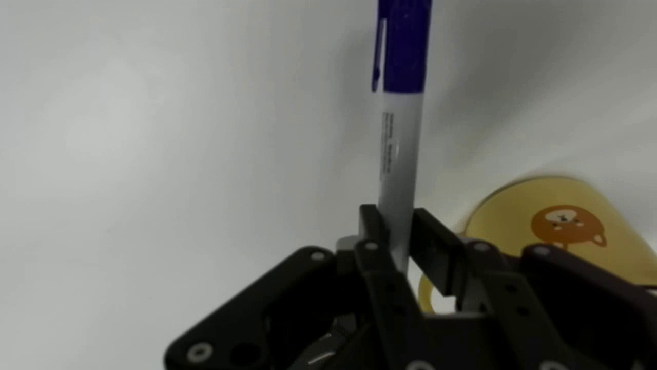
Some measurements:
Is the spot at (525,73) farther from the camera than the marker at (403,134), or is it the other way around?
spot at (525,73)
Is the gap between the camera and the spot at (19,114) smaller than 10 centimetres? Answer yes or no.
No.
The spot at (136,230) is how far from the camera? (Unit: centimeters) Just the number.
26.5
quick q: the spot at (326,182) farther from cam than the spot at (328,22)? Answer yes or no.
Yes.
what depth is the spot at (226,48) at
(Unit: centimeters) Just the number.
18.5
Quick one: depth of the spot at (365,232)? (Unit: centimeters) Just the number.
14.8
